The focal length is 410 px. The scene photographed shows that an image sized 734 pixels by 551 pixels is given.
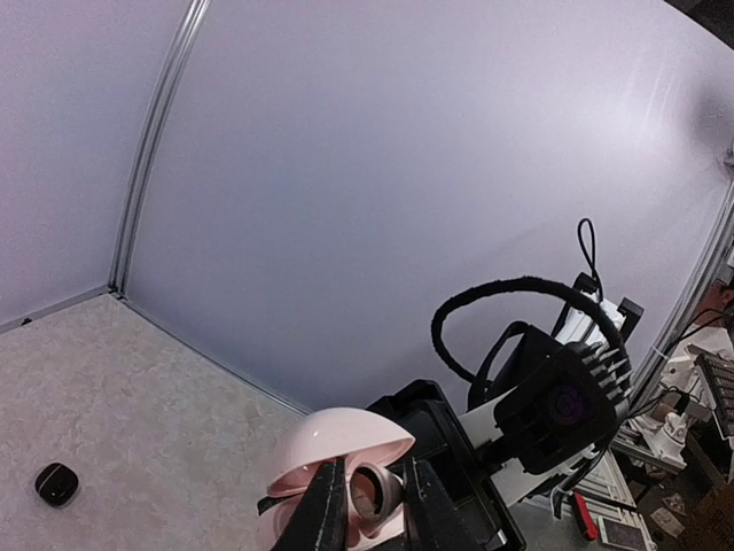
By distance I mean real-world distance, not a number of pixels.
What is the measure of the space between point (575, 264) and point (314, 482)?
61.7 centimetres

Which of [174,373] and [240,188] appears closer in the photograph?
[174,373]

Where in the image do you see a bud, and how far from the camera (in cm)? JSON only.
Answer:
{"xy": [369, 491], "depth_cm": 10.5}

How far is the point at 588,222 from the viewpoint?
22.46 inches

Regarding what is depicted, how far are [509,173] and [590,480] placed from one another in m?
0.731

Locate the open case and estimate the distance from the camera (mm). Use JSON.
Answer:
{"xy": [344, 434], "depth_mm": 99}

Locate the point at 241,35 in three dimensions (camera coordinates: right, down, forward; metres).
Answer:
(-0.228, -0.433, 0.616)

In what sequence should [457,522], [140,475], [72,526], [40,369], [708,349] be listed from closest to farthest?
1. [457,522]
2. [72,526]
3. [140,475]
4. [40,369]
5. [708,349]

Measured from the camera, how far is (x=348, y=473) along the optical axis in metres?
0.099

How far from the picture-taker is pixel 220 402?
0.608m

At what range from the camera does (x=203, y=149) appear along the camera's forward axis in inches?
26.75

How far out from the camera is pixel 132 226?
29.21 inches

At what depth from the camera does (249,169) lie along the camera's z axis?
669 mm

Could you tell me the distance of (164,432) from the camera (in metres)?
0.497

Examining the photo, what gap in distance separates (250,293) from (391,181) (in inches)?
12.74

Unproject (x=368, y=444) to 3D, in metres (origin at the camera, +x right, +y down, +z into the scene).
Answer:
(0.000, 0.044, 0.101)

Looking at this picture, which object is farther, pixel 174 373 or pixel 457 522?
pixel 174 373

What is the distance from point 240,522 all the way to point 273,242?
45.1 centimetres

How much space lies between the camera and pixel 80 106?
501 millimetres
